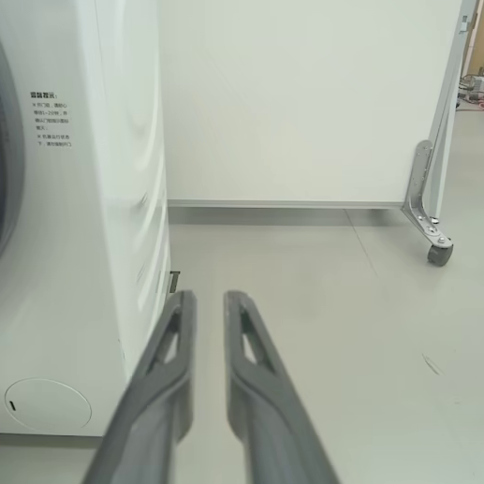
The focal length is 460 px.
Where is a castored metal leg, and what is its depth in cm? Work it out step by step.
Pixel: (414, 200)
Endpoints: (413, 157), (434, 264)
Span in the image = √((434 − 413)² + (264 − 157)²) = 109 px
Actual span ≈ 24.6 cm
Depth = focal length × actual span ÷ span in the image = 460 × 24.6 ÷ 109 = 103.8 cm
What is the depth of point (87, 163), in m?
0.392
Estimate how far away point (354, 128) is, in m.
0.969
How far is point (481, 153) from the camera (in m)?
1.556
